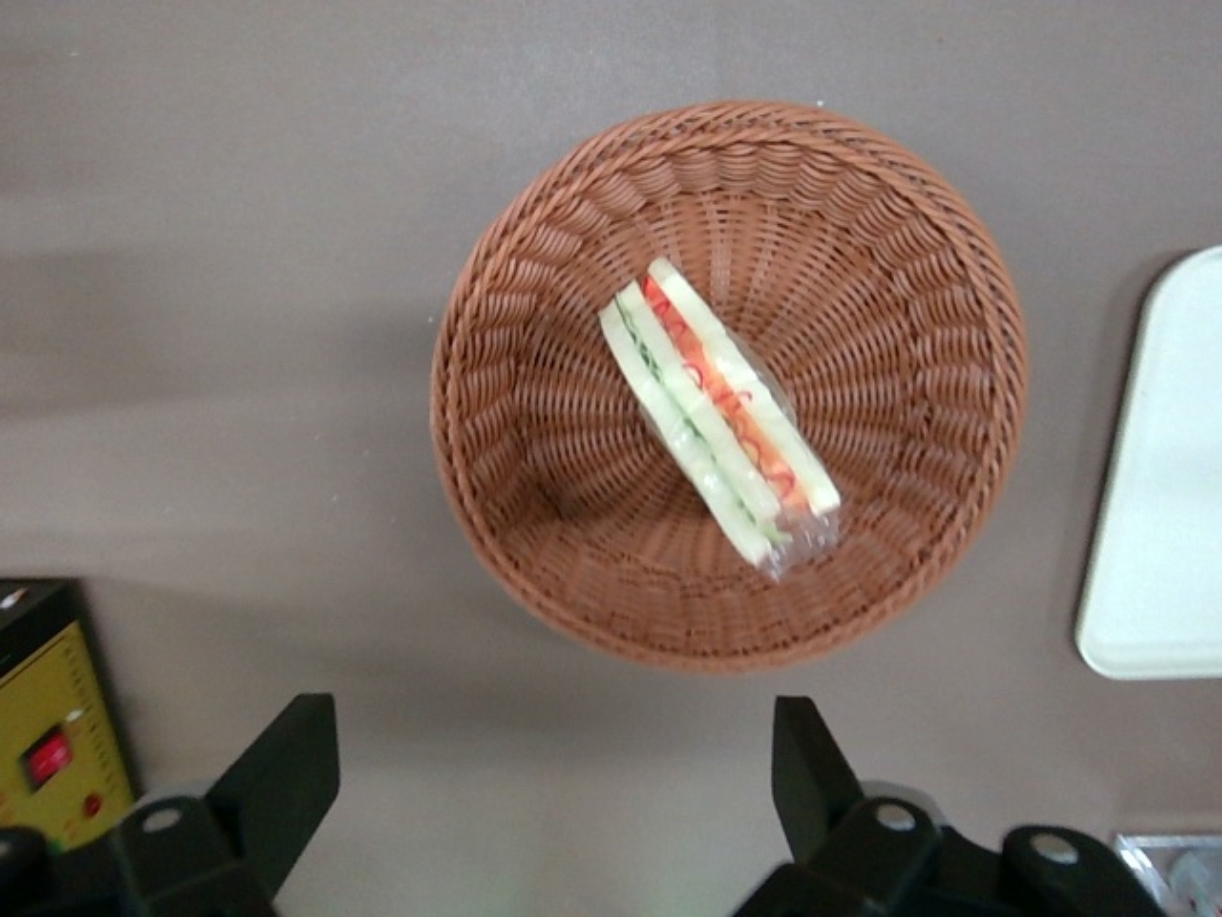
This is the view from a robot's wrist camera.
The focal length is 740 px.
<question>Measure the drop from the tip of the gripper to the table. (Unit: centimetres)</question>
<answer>about 27.2cm</answer>
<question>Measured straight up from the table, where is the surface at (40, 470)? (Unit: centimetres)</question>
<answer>about 0.0cm</answer>
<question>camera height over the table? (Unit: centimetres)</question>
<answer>about 40.7cm</answer>
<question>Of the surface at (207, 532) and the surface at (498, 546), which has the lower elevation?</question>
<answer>the surface at (207, 532)</answer>
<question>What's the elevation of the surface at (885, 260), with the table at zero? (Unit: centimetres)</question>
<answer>about 1.7cm</answer>
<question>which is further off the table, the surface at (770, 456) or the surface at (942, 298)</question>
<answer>the surface at (770, 456)</answer>
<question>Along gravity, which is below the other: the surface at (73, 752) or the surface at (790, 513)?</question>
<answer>the surface at (73, 752)</answer>
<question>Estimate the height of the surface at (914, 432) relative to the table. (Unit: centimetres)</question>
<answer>about 1.9cm</answer>
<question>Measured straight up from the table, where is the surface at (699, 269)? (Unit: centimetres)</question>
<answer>about 1.9cm</answer>
